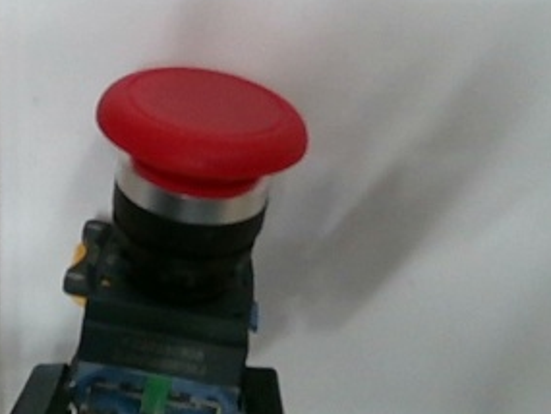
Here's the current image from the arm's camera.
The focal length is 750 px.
How far back from the lens is the spot at <111, 312>? [cm] Digits only. -> 14.9
How far back from the lens is the spot at <287, 246>? [cm] Digits only. -> 17.4
How far back from the lens is the spot at <116, 262>? [cm] Digits only. -> 15.3
How far back from the lens is the spot at <12, 207>? [cm] Digits only. -> 16.3
